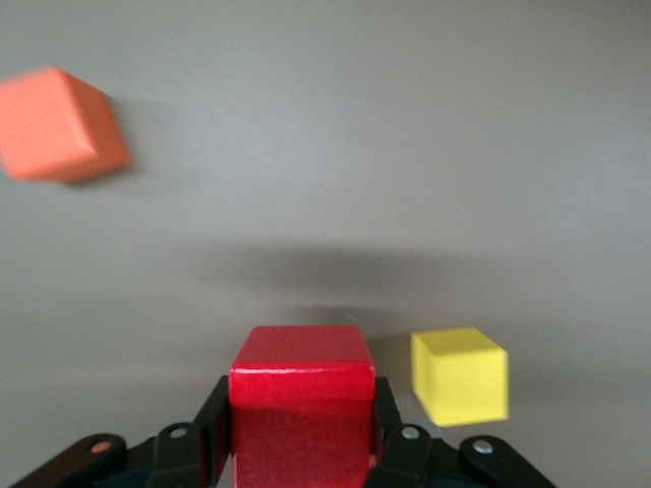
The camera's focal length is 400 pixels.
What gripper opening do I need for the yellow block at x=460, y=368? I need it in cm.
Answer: 7.0 centimetres.
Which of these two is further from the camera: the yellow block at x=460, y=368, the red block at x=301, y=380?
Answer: The yellow block.
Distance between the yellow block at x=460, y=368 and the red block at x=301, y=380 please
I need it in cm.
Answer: 15.8 centimetres.
